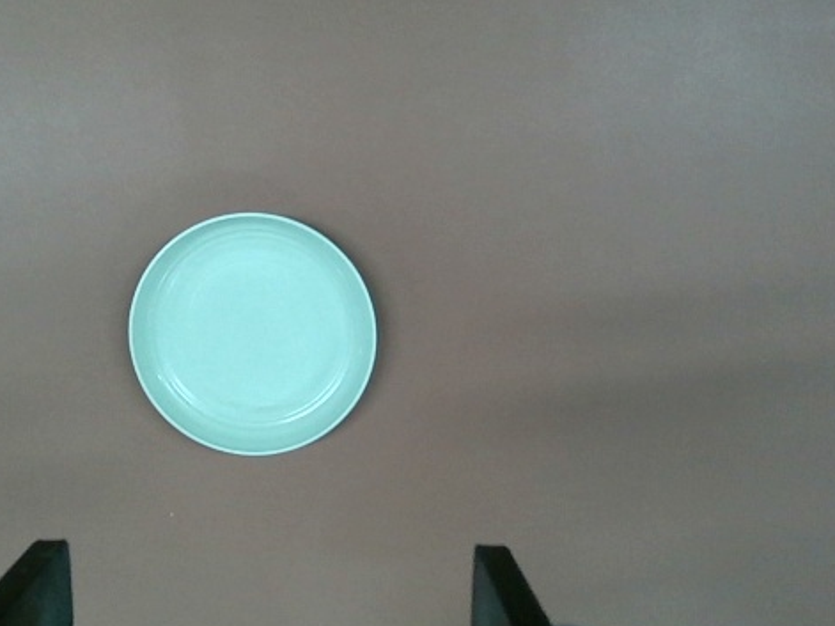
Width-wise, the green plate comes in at 7.8 inches.
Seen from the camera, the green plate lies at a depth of 22.4 inches.
